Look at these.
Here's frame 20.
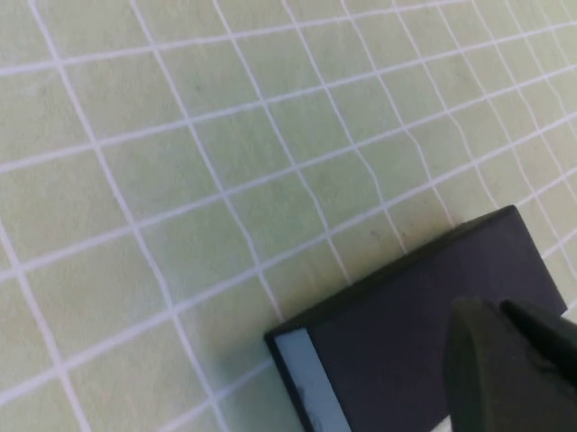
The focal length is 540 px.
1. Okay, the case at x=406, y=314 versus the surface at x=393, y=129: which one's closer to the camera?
case at x=406, y=314
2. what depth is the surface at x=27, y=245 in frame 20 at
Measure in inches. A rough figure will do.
8
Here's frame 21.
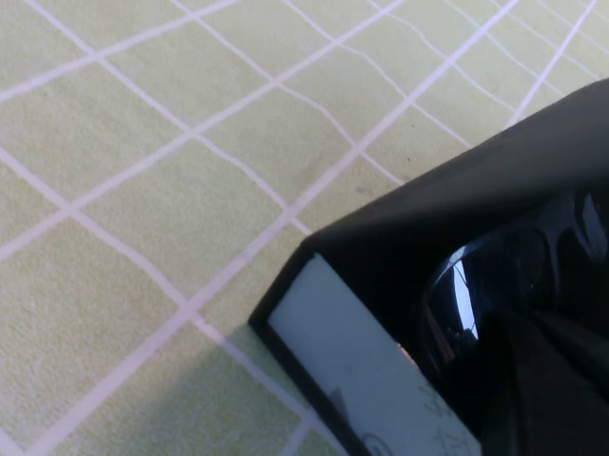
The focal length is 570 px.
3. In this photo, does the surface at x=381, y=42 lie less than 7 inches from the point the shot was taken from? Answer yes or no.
no
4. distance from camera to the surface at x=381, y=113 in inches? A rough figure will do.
9
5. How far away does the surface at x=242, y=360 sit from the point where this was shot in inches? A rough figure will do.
5
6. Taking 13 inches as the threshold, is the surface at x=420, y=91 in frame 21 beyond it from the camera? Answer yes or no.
no
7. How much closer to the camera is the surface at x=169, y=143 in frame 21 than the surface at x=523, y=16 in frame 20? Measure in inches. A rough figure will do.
12
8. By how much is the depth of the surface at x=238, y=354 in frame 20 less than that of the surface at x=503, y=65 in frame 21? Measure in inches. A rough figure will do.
2
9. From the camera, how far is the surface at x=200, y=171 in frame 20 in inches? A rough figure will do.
10
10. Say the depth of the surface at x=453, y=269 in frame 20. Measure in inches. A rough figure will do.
11
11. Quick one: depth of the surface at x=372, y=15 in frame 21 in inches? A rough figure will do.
10
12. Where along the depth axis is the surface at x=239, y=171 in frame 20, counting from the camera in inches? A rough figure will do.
11
